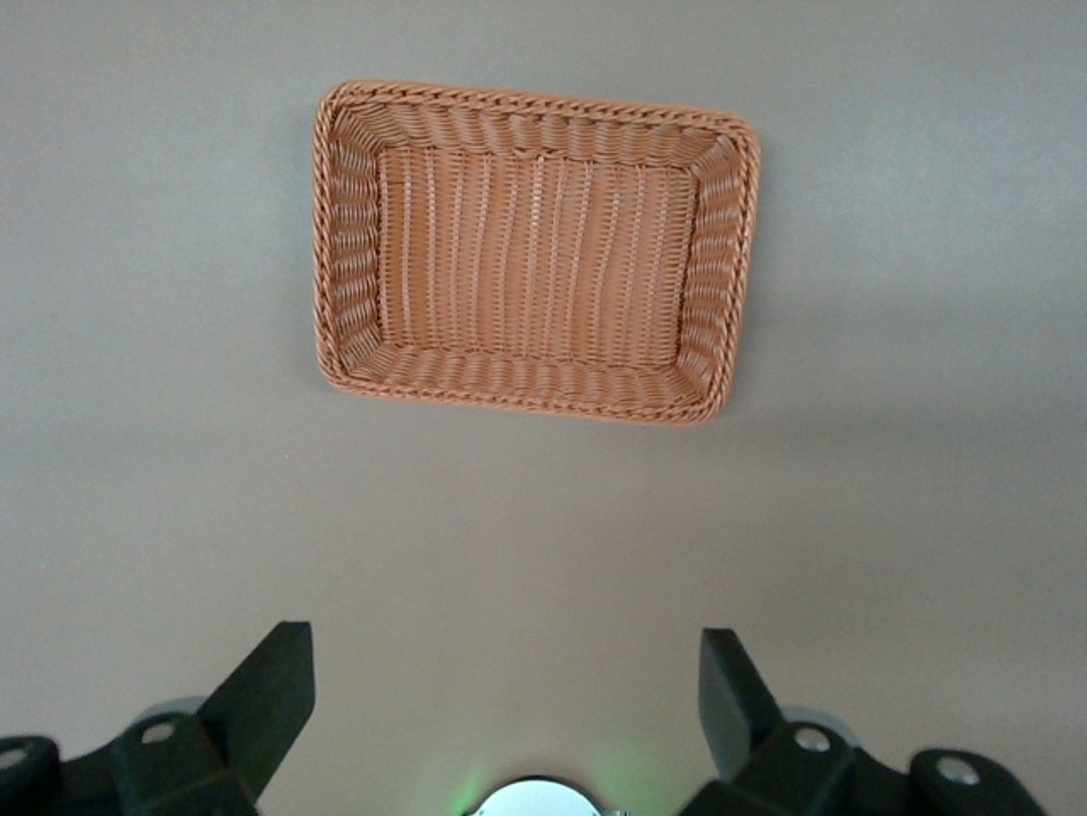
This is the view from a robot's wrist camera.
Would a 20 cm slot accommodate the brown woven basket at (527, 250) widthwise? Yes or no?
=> no
